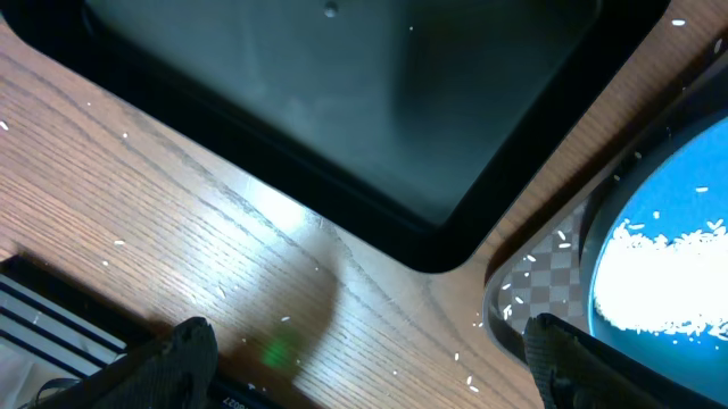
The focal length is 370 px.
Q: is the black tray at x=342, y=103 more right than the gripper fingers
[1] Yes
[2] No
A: 2
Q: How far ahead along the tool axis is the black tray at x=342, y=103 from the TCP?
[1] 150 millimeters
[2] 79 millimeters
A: 1
